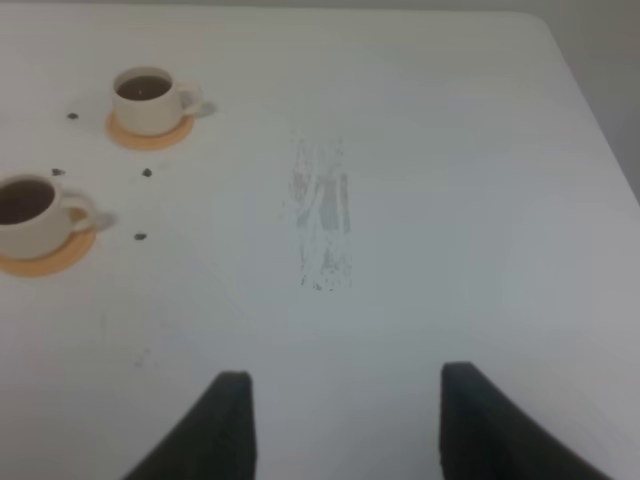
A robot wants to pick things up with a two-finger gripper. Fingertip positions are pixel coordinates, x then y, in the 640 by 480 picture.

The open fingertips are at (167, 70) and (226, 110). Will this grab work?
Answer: No

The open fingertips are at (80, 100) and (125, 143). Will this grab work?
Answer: No

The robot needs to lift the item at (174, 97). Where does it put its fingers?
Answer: [[109, 121], [203, 93]]

